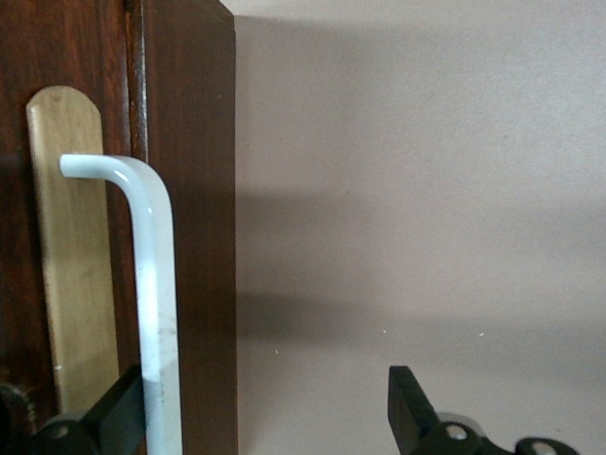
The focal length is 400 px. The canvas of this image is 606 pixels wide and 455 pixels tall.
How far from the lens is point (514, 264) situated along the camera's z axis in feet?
0.82

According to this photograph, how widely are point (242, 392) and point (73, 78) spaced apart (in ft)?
0.83

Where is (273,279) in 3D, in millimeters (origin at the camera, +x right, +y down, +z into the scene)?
(-21, 38, 287)

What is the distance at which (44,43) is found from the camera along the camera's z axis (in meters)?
0.12

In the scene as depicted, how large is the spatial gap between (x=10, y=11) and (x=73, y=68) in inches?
0.92

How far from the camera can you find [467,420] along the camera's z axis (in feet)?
0.89

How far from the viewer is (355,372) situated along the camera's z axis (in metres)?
0.28

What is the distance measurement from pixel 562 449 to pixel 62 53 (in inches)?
7.11

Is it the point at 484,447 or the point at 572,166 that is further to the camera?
the point at 572,166

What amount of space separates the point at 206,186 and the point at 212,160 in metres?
0.02

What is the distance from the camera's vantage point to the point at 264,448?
31.2 cm

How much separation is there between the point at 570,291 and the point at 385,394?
13.8 cm

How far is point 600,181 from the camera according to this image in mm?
233

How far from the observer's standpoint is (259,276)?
0.29 m

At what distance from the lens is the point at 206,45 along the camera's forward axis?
22.3 cm

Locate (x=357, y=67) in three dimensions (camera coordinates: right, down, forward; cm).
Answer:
(3.4, -10.1, 25.3)

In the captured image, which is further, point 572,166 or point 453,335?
point 453,335

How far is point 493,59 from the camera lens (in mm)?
236

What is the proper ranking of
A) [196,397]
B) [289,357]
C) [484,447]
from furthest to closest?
1. [289,357]
2. [196,397]
3. [484,447]

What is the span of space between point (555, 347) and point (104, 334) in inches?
10.26

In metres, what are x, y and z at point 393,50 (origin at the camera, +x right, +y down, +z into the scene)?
(0.056, -0.108, 0.247)

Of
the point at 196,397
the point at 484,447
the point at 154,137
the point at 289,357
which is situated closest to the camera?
the point at 484,447

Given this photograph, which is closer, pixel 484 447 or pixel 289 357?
pixel 484 447
